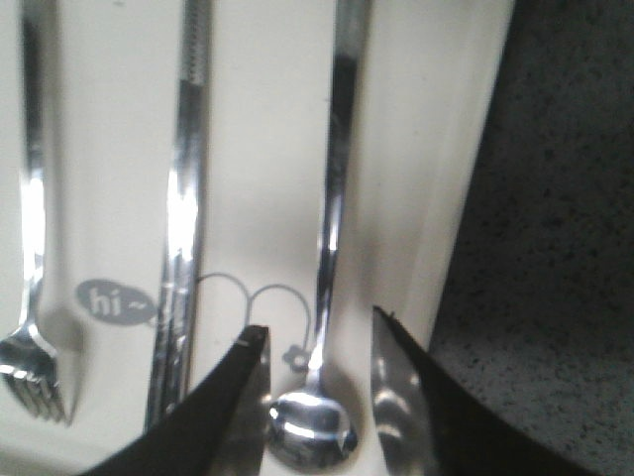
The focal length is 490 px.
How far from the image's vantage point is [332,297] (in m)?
0.17

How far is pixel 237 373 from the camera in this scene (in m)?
0.09

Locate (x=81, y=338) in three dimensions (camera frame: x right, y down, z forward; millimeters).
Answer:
(-87, 42, 185)

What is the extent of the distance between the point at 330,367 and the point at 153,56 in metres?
0.12

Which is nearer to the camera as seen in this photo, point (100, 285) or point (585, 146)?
point (585, 146)

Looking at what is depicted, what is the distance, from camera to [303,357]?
0.17 metres

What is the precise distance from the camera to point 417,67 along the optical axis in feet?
0.47

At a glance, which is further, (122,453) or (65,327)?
(65,327)

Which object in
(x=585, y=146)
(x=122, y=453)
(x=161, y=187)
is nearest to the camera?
(x=122, y=453)

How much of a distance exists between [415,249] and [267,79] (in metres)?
0.07

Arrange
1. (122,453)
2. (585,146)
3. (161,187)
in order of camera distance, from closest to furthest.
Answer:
(122,453), (585,146), (161,187)

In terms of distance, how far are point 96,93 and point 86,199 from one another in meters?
0.04

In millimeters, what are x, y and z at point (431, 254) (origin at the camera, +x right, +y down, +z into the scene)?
(37, 9, 153)

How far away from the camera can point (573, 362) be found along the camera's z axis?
0.16m

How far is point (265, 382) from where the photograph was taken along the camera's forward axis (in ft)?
0.34

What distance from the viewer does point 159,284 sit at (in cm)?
17.5

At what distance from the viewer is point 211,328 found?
0.579ft

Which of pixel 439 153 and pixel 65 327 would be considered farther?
pixel 65 327

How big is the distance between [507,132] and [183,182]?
0.10 m

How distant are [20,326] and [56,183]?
0.174 feet

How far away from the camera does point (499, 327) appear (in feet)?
0.53

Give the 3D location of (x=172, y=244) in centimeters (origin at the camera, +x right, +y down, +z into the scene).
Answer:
(-4.9, 0.6, 17.0)

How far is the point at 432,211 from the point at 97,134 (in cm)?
11.3
